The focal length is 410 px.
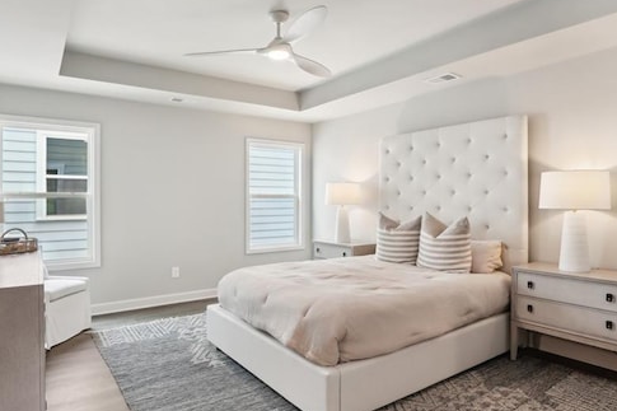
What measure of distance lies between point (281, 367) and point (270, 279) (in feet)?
2.16

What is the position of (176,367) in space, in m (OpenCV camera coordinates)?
(-0.97, 1.18, 2.99)

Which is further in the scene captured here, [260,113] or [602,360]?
[260,113]

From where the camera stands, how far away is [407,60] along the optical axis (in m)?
3.71

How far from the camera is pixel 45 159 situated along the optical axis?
4.19 metres

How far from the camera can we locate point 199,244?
5.03 metres

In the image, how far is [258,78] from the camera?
451 centimetres

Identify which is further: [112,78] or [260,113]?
[260,113]

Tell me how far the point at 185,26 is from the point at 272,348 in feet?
7.95

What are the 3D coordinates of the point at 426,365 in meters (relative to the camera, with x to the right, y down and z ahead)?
(0.73, 0.99, 2.56)

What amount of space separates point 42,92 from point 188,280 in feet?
8.34

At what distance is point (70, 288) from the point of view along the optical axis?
3499 millimetres

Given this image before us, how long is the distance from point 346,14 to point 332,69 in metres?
1.30

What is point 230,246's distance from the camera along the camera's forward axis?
5288 millimetres

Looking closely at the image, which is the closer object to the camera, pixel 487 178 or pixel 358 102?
pixel 487 178

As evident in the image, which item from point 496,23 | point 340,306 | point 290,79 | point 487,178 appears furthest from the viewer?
point 290,79

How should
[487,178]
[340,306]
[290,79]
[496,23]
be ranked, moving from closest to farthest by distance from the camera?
[340,306], [496,23], [487,178], [290,79]

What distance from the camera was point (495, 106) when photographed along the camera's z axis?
3.72 metres

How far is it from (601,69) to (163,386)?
384 centimetres

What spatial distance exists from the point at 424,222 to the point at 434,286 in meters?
1.07

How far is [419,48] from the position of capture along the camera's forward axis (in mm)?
3586

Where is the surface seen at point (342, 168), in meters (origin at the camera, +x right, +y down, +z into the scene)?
(0.45, -0.49, 5.43)

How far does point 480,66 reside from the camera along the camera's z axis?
342cm
